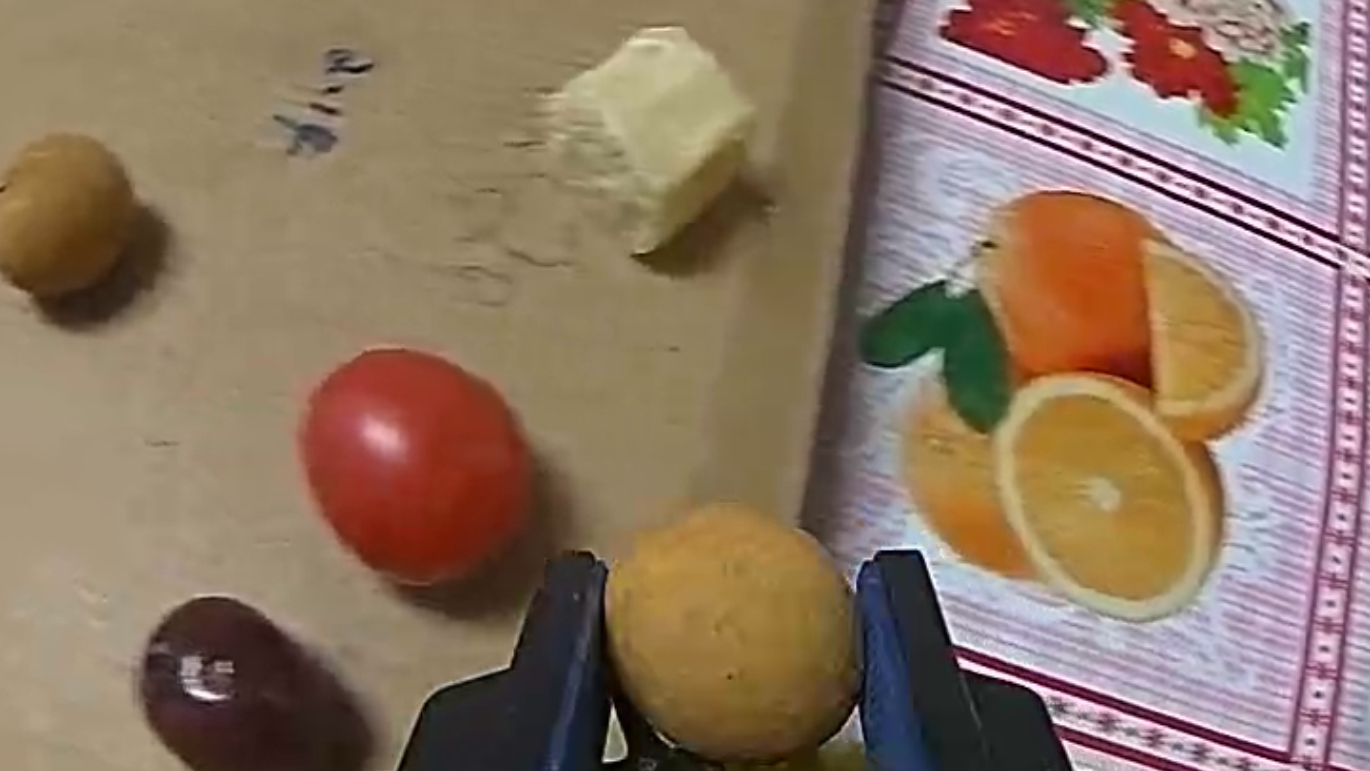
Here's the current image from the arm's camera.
If the brown round fruit seen at (x=52, y=225) and the red tomato seen at (x=411, y=448) traded places, would the red tomato seen at (x=411, y=448) end up to the right or left of the brown round fruit seen at (x=52, y=225)?
Left.
Someone named the side of the brown round fruit seen at (x=52, y=225) that the pale yellow chunk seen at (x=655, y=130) is on and got it wrong. Which side did they name, left or right?
Left.
Exchanging the pale yellow chunk with the red tomato seen at (x=411, y=448), does the red tomato seen at (x=411, y=448) travel toward the image's left or right side?
Right.
